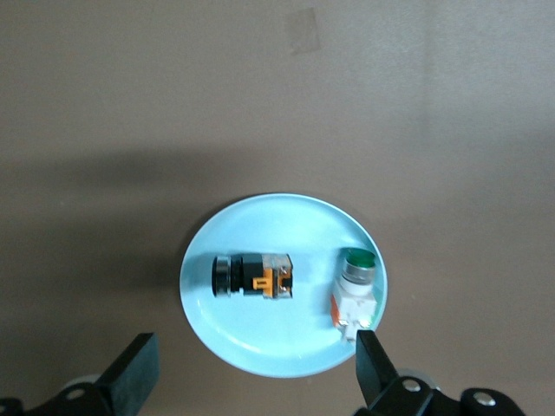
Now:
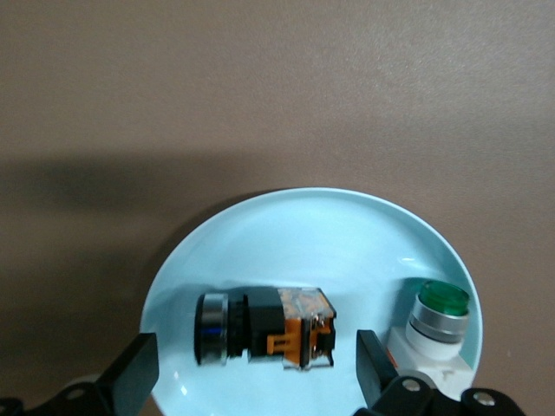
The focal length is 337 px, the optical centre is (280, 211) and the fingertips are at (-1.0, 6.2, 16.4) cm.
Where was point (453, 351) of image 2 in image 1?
[365, 289]
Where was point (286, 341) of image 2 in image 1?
[264, 282]
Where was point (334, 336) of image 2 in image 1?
[292, 279]
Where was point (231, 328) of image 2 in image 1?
[232, 275]
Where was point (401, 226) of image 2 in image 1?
[337, 216]
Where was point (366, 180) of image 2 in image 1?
[314, 187]
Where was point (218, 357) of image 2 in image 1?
[226, 291]
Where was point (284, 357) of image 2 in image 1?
[263, 291]
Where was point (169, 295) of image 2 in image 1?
[196, 257]
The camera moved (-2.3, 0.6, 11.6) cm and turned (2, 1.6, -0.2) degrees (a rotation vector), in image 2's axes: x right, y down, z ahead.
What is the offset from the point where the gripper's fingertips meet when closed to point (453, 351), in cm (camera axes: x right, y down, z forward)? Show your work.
Same point in image 1: (365, 289)
Lens distortion: small
With the camera's turn undone = (365, 289) rotated by (-2, -1.6, 0.2) degrees = (355, 301)
Parallax in x = 355 - 453 = -98 px
Pixels from centre = 355 - 280 = 75 px
Depth = (focal length * move right - pixels from centre * move ahead) / parallax = (337 * (-2.3) - 75 * 11.6) / (-98) = (-775.1 - 870) / (-98) = -1645.1 / (-98) = 16.8 cm
Right of the camera = (x - centre x) * depth / focal length = (453 - 280) * 16.8 / 337 = 8.6 cm
Down from the camera = (y - centre y) * depth / focal length = (351 - 211) * 16.8 / 337 = 7.0 cm
Offset = (right, down, depth) - fingertips = (8.6, 7.0, 16.8) - (-1.0, 6.2, 16.4) = (9.6, 0.8, 0.4) cm
Between the fingers? no
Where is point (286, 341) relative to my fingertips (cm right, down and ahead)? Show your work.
Same point in image 1: (264, 282)
Lens distortion: small
With the camera's turn undone = (264, 282) rotated by (-2, -1.6, 0.2) degrees = (254, 294)
Parallax in y = 294 - 341 = -47 px
Pixels from centre = 294 - 211 = 83 px
Depth = (focal length * move down - pixels from centre * move ahead) / parallax = (337 * 0.6 - 83 * 11.6) / (-47) = (202.2 - 962.8) / (-47) = -760.6 / (-47) = 16.2 cm
Right of the camera = (x - centre x) * depth / focal length = (286 - 280) * 16.2 / 337 = 0.3 cm
Down from the camera = (y - centre y) * depth / focal length = (341 - 211) * 16.2 / 337 = 6.2 cm
Offset = (right, down, depth) - fingertips = (0.3, 6.2, 16.2) - (-1.0, 6.2, 16.4) = (1.3, 0.0, -0.2) cm
Between the fingers? yes
